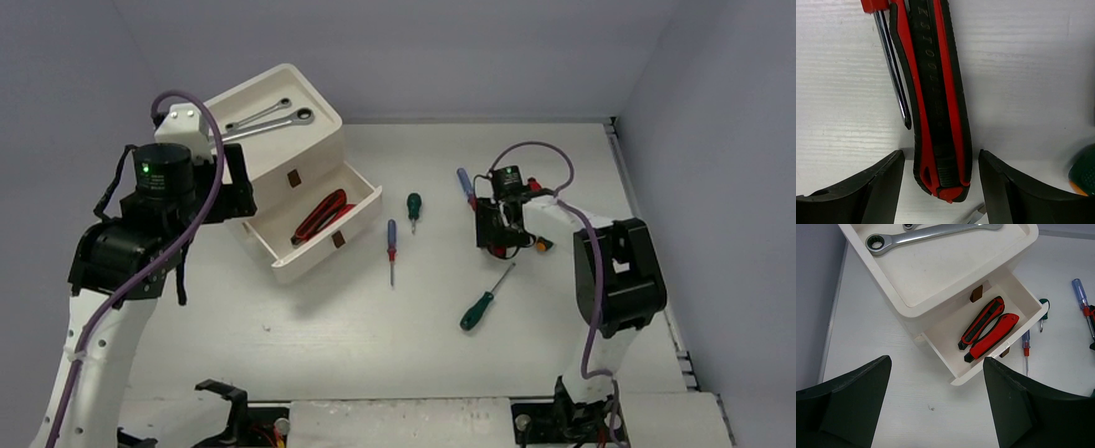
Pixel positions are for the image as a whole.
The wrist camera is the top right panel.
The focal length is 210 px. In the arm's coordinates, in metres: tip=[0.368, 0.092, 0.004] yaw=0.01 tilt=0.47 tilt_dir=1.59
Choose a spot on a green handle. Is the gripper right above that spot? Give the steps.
Green handle: pixel (1094, 168)
Where the gripper would land: (940, 154)
Error right in the image ~ 0.098 m
Error up in the image ~ 0.000 m
Image right, in the arm's axes = (cos(yaw), sin(yaw)) = (cos(0.01), sin(0.01)) = (1.000, 0.010)
Image up, in the arm's axes = (-sin(yaw), cos(yaw)) = (-0.010, 1.000)
Move = error right * image right + error up * image up = 0.098 * (1.000, 0.010) + 0.000 * (-0.010, 1.000) = (0.098, 0.001) m
Goal = tip + move = (0.368, 0.092) + (0.098, 0.001) = (0.466, 0.093) m
Distance to move = sqrt(0.098**2 + 0.001**2) = 0.098 m
Lined up (within 0.02 m)? 0.098 >= 0.02, so no
